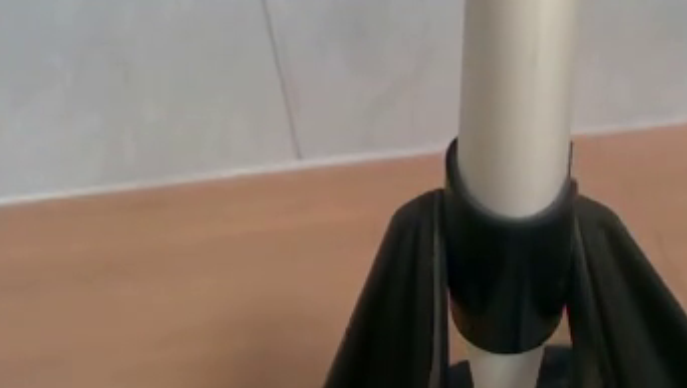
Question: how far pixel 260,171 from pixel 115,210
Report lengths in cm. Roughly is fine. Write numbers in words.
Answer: fourteen centimetres

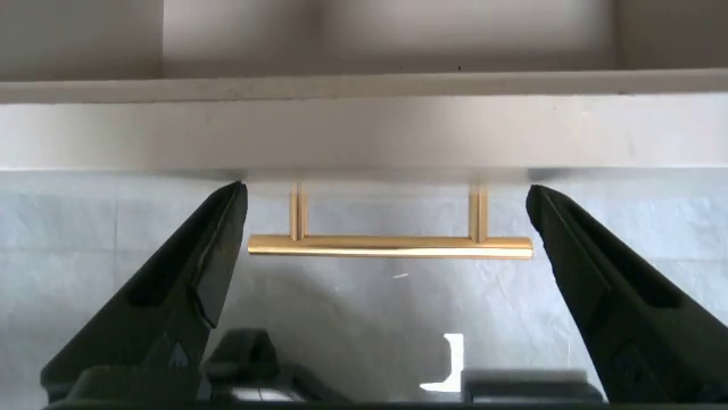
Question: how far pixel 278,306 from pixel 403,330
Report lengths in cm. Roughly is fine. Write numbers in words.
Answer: twenty-three centimetres

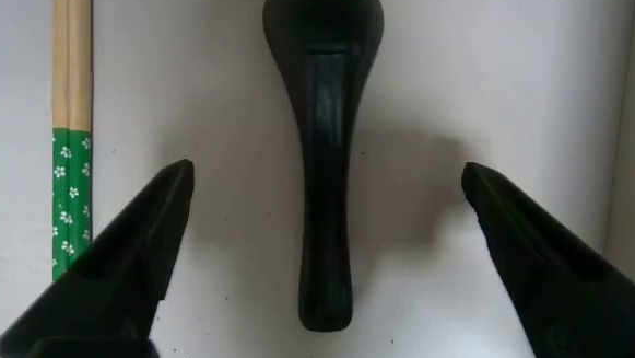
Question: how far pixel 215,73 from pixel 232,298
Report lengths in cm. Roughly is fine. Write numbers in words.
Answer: ten centimetres

